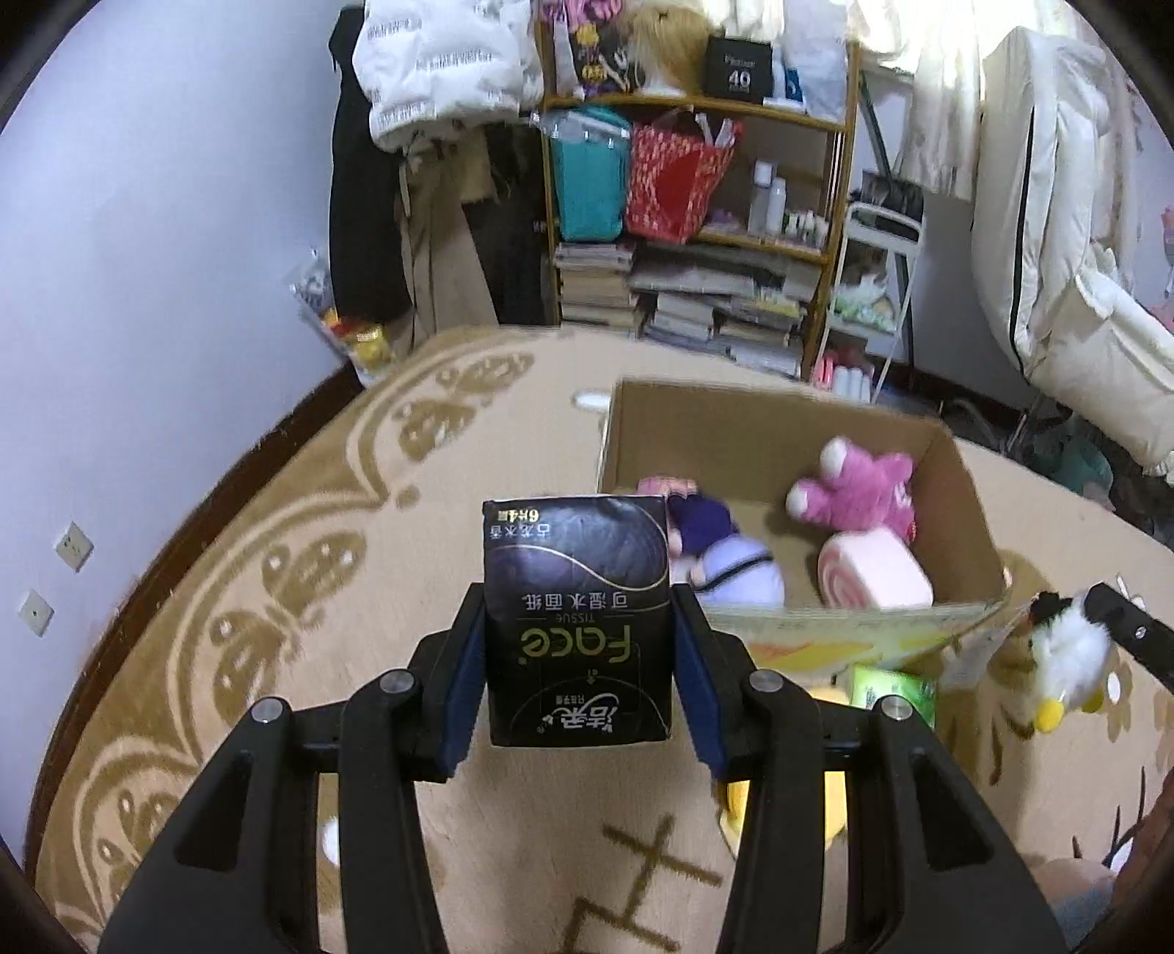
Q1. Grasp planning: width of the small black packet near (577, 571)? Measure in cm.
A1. 4.5 centimetres

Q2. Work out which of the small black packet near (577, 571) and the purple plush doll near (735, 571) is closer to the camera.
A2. the small black packet

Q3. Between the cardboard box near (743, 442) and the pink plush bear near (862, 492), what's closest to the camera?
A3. the pink plush bear

